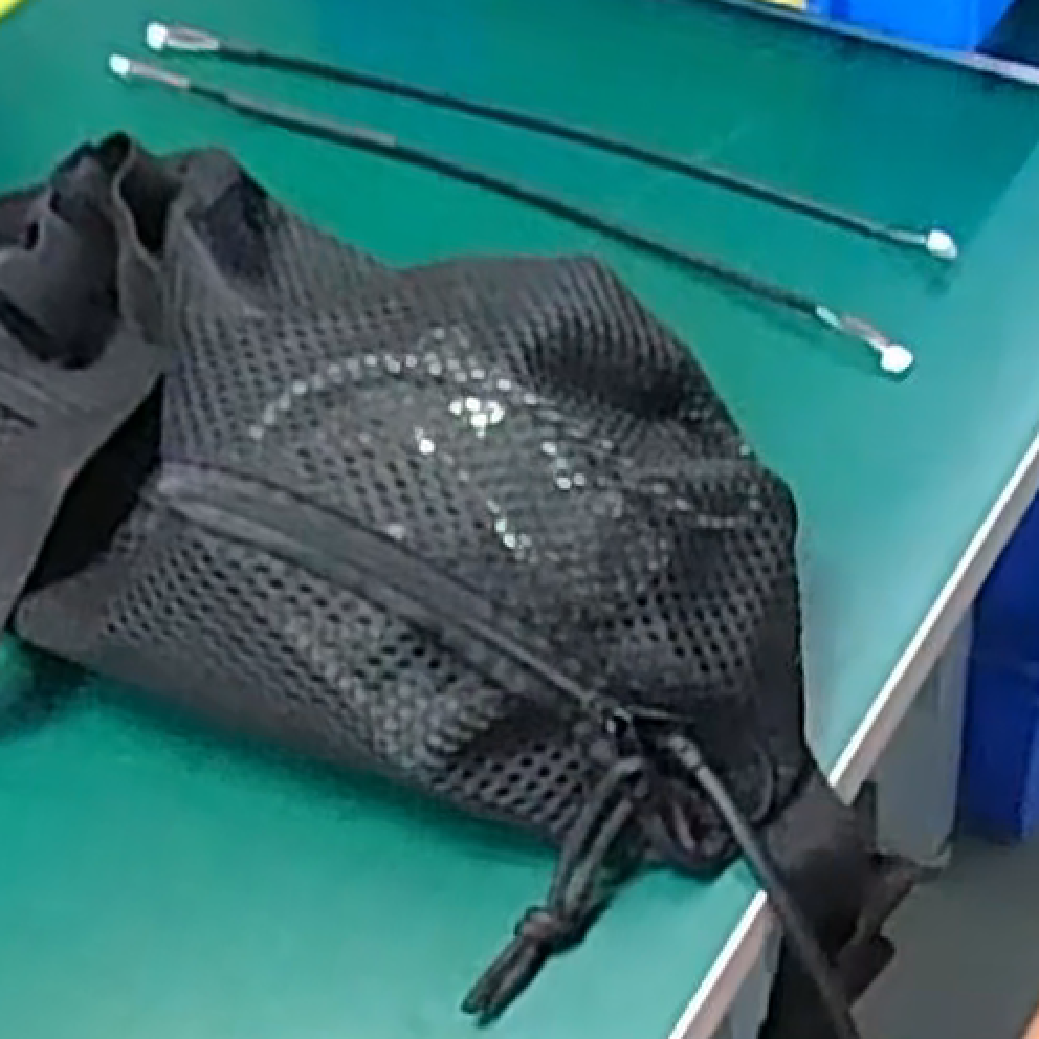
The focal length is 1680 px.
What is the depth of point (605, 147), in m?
0.495
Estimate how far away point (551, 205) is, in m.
0.481
